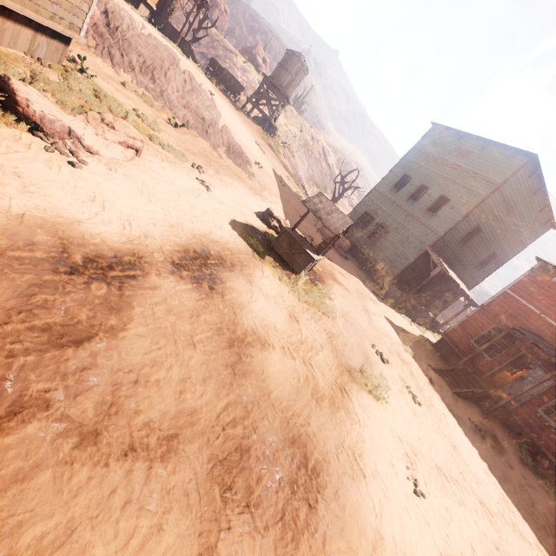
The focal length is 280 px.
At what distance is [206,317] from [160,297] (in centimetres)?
76

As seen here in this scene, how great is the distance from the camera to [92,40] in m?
11.9

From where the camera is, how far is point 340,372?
596 centimetres

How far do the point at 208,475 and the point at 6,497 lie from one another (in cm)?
149

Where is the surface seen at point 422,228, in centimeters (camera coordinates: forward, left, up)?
(1862, -969, 329)

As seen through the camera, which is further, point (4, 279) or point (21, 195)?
point (21, 195)

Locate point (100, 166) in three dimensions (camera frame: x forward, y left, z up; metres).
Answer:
(5.53, 3.53, 2.22)

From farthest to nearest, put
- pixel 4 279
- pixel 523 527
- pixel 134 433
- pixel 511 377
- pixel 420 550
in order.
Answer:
1. pixel 511 377
2. pixel 523 527
3. pixel 420 550
4. pixel 4 279
5. pixel 134 433

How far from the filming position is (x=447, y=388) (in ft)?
37.6

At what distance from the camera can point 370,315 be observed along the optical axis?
38.0 feet

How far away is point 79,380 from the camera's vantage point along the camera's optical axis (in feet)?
8.29

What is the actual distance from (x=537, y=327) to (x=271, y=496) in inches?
638

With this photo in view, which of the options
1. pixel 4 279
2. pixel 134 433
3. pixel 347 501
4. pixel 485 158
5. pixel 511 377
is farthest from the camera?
pixel 485 158

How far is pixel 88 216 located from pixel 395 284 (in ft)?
60.5

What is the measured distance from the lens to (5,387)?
2139 mm

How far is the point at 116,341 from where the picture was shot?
3051 mm

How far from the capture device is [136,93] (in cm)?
1221

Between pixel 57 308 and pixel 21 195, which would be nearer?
pixel 57 308

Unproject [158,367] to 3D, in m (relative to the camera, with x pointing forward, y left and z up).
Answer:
(3.16, 1.36, -1.02)

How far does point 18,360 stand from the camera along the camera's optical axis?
231cm

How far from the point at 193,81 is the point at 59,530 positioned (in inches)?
681

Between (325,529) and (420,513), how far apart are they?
7.66ft

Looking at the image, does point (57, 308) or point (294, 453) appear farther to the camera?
point (294, 453)
